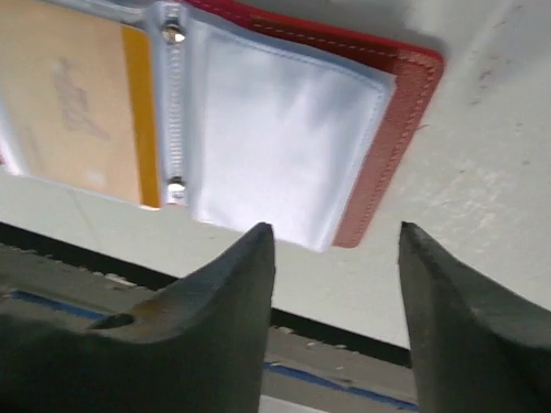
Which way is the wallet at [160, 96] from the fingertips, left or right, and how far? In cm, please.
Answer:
5.8 cm to the left
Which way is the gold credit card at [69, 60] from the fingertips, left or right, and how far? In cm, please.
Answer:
8.4 cm to the left
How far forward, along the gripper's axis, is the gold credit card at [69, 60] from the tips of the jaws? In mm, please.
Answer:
41 mm
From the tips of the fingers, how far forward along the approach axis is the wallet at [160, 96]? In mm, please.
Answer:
38 mm
